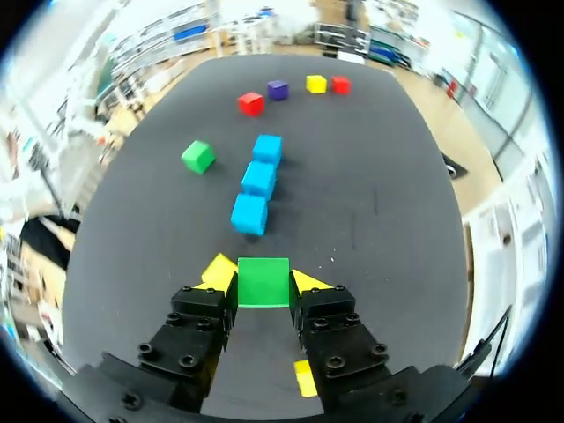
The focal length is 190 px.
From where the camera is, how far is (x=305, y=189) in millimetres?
222

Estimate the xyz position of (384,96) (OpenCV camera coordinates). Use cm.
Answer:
(27.5, -26.1, 32.8)

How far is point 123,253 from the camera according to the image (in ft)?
0.645

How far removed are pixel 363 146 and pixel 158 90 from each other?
3172mm

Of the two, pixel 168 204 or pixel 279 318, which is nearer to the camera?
pixel 279 318

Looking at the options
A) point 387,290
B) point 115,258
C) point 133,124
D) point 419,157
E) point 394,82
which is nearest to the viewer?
point 387,290

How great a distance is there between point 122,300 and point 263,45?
3.212 metres

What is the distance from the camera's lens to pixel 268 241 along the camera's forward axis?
197 mm

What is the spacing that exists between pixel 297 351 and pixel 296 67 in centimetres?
58.4

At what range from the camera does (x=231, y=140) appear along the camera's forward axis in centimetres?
27.2

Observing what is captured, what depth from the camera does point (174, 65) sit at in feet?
7.082

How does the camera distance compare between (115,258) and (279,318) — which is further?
(115,258)

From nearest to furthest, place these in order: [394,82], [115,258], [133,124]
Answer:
[115,258] → [394,82] → [133,124]

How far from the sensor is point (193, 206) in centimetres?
22.3

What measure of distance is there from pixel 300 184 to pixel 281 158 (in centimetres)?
4.9

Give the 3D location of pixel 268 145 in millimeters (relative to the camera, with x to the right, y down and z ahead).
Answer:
(-2, -73, 220)

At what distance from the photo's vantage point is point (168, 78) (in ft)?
7.194

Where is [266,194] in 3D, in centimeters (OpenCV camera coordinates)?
(-0.4, -1.2, 20.0)

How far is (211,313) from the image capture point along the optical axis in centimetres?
6.2

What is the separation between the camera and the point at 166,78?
2.147m

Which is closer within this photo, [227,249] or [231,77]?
[227,249]

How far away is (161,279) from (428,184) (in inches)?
15.61

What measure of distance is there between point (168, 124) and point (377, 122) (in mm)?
410
